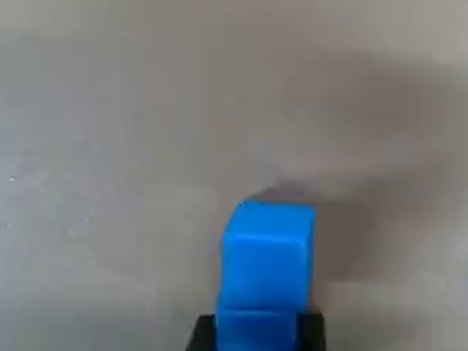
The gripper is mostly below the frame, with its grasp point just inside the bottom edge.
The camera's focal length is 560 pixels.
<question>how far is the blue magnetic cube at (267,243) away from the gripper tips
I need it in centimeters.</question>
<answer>4.3</answer>
